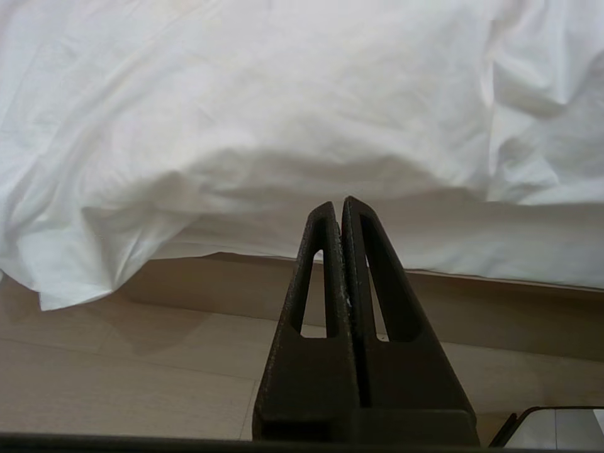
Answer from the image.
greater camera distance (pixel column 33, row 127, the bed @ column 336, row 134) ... pixel column 33, row 127
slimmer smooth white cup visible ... 0
